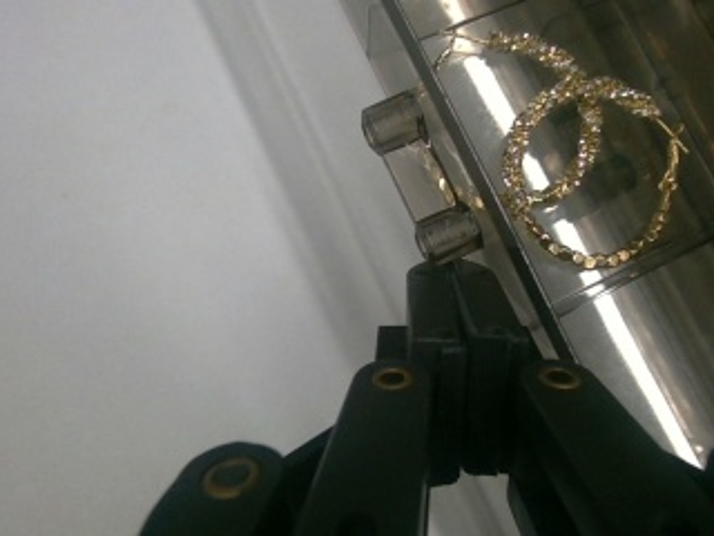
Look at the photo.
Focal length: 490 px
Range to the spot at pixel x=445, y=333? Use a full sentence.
Relative to the camera, the spot at pixel x=445, y=333 sits at a depth of 8 cm.
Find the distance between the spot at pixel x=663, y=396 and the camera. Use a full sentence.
The estimated depth of the spot at pixel x=663, y=396 from the camera is 9 cm.
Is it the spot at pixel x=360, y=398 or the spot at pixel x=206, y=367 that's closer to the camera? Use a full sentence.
The nearer to the camera, of the spot at pixel x=360, y=398 and the spot at pixel x=206, y=367, is the spot at pixel x=360, y=398.
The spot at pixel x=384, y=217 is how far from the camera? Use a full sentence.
The z-distance from the camera to the spot at pixel x=384, y=217 is 15 cm.
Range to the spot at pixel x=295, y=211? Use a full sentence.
The spot at pixel x=295, y=211 lies at roughly 15 cm from the camera.
